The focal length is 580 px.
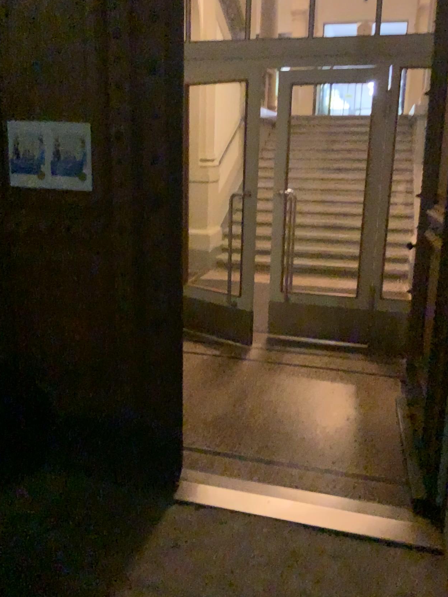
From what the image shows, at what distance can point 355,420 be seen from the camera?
3.55 m

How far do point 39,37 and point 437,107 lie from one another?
6.56 feet

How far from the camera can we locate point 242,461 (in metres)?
3.06

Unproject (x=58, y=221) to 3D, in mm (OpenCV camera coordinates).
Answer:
(-775, -363, 2689)

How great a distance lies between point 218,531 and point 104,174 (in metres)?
1.63

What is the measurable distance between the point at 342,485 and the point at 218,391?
4.18ft

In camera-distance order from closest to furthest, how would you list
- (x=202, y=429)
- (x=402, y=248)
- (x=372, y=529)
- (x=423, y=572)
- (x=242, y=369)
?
1. (x=423, y=572)
2. (x=372, y=529)
3. (x=202, y=429)
4. (x=242, y=369)
5. (x=402, y=248)

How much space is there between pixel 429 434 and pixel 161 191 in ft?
5.26

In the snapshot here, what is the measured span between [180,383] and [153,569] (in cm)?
96

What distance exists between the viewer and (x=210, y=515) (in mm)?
2588

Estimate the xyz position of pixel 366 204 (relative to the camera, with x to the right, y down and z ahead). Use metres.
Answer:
(1.13, -0.74, 4.57)

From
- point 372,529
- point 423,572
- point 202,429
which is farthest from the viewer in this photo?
point 202,429

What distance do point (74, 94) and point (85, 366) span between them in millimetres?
1282

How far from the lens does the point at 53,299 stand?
9.20 ft

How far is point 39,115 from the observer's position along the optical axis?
102 inches

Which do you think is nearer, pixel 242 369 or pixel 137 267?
pixel 137 267

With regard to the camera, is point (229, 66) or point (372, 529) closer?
point (372, 529)

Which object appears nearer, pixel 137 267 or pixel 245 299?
pixel 137 267

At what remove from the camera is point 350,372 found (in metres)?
4.35

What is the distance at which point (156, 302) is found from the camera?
265 cm

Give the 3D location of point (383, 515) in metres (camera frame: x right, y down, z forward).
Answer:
(0.70, 0.96, 2.60)

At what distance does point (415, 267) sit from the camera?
3.11 metres

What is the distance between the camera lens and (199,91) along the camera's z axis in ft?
15.3
